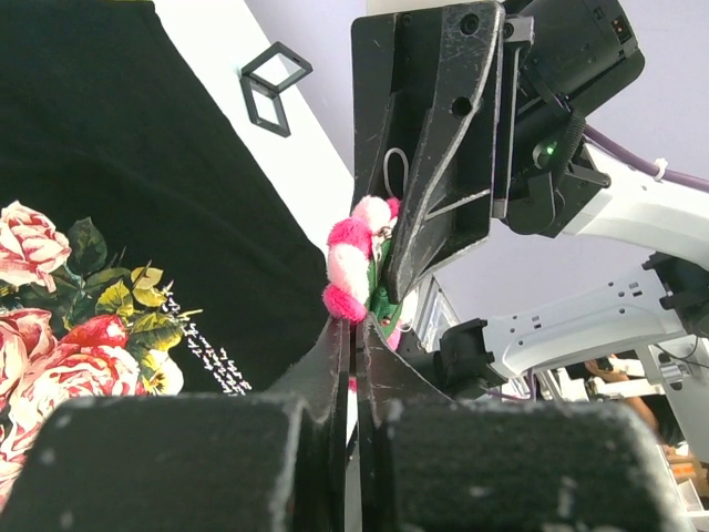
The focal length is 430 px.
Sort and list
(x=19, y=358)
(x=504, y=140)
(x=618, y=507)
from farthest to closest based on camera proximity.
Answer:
(x=19, y=358)
(x=504, y=140)
(x=618, y=507)

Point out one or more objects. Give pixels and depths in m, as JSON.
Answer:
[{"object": "brooch", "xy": [346, 266], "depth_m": 0.133}]

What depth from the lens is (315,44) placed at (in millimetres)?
727

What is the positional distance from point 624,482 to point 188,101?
0.52 m

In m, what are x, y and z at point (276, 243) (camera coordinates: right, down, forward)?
(-0.094, -0.030, 0.499)

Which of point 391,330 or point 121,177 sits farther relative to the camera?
point 121,177

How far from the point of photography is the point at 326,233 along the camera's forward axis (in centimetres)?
60.7

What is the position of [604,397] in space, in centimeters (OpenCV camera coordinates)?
(81.4, 42.4, 142.0)

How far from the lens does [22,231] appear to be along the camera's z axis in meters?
0.28

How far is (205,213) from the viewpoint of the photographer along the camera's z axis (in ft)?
1.38

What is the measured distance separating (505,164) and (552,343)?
343 mm

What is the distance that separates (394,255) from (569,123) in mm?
181

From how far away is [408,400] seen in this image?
0.07 m

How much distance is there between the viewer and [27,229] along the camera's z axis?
0.28m

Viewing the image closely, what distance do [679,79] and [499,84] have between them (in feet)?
1.94

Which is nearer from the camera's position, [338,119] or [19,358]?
[19,358]

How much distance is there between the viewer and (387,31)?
185 millimetres

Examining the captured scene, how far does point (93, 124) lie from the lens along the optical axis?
35.5 cm
